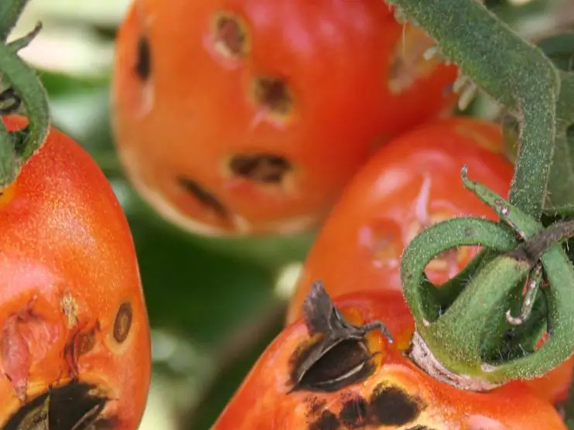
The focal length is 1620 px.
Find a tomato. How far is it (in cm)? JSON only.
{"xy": [404, 206], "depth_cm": 24.1}
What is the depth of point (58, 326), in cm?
20.2
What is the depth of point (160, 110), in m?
0.269
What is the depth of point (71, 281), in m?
0.203
